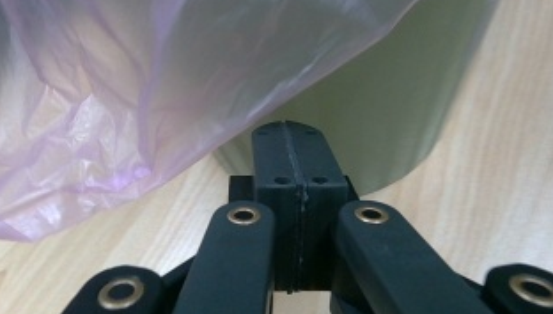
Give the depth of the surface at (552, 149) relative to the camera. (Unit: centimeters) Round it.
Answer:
22
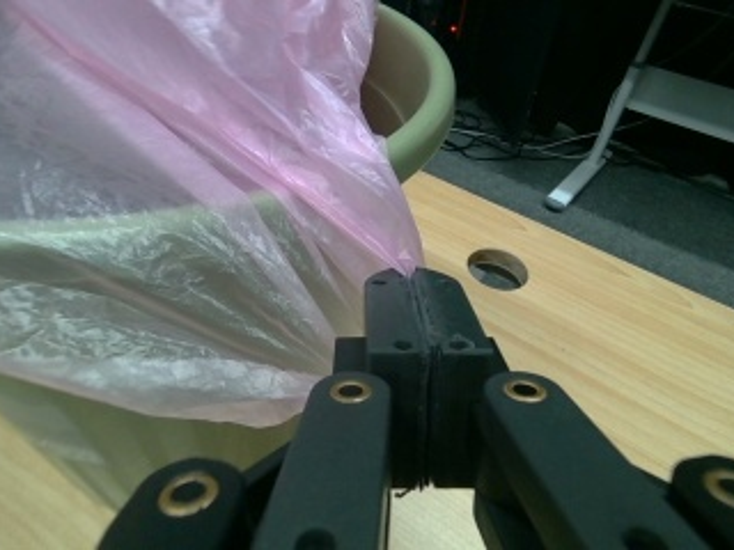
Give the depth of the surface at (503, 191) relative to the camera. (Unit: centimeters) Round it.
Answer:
172
